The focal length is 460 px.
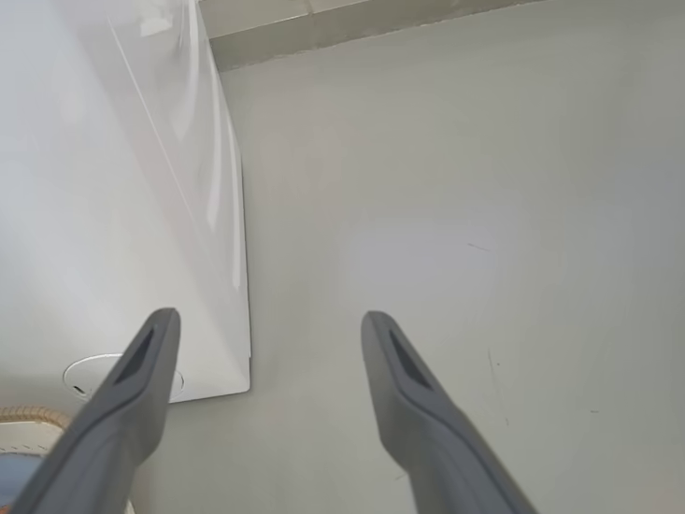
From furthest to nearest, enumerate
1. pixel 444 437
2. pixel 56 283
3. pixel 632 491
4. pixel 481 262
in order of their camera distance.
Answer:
pixel 481 262 > pixel 632 491 > pixel 56 283 > pixel 444 437

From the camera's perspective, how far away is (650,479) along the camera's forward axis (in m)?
0.395

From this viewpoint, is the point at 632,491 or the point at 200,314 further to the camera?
the point at 632,491

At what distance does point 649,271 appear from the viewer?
520mm

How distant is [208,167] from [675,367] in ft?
1.459

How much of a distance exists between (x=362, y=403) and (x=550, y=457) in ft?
0.507

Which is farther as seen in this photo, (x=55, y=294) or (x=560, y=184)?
(x=560, y=184)

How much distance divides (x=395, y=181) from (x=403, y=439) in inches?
22.67

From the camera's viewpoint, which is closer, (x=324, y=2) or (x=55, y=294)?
(x=55, y=294)

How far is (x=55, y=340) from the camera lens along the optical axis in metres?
0.317

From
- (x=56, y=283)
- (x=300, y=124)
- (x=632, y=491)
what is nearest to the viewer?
(x=56, y=283)

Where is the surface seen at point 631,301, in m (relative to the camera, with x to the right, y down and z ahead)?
(0.273, 0.042, 0.498)

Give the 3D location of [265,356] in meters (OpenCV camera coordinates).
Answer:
(-0.081, 0.104, 0.478)

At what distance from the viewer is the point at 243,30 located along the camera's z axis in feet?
2.713

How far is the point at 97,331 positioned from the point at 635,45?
88.5 cm

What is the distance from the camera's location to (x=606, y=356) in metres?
0.463

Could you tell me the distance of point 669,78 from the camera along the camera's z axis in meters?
0.730

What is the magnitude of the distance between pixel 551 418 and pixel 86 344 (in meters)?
0.389

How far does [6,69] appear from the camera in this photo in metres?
0.168

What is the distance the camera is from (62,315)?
11.64 inches

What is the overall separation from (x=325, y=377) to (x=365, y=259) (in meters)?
0.155

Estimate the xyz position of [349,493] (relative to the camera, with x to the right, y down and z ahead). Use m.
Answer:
(0.004, 0.197, 0.394)

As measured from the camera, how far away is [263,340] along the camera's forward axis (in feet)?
1.608
